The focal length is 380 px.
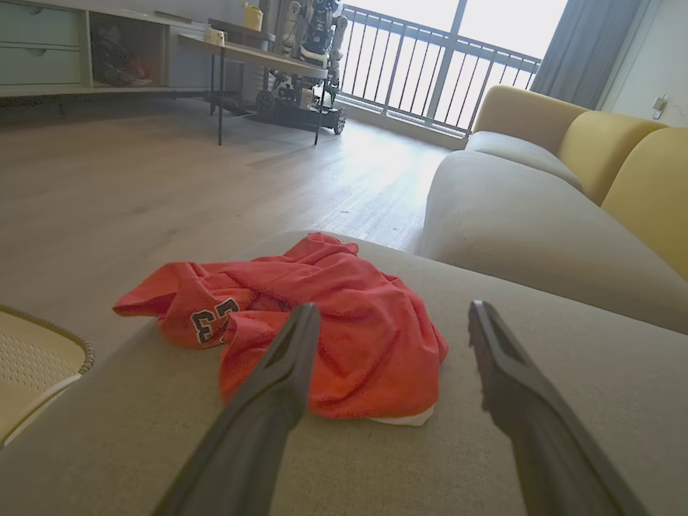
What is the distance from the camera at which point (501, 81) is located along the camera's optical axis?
11.432 feet

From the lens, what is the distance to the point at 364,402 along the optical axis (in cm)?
24.3

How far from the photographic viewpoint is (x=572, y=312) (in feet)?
1.418

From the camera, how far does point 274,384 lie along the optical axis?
0.252ft

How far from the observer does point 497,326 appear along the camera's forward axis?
3.50 inches

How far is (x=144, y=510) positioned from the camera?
19.0 cm

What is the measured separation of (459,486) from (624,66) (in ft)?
11.641

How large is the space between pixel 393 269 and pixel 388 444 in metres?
0.252

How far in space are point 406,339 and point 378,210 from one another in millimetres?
1481

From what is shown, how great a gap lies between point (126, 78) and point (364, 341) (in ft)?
7.912

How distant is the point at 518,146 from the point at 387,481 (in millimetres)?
2187

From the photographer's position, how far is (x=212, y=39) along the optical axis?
194.2cm

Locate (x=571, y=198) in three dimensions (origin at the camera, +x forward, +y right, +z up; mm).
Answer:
(1172, 744, 198)

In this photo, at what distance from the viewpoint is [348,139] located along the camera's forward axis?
295.1 centimetres

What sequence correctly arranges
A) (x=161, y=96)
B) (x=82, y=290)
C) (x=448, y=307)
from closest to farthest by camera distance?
(x=448, y=307) → (x=82, y=290) → (x=161, y=96)

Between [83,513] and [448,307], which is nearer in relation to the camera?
[83,513]

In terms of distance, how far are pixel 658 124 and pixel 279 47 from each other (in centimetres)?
250.4

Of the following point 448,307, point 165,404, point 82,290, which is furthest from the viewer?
point 82,290

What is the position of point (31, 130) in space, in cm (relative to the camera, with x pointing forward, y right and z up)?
(172.1, -129.3, 53.0)

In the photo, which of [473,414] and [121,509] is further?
[473,414]

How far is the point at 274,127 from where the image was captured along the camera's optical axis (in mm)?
2746

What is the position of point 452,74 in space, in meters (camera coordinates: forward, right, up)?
(3.638, 1.047, 1.767)

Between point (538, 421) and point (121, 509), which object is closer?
point (538, 421)
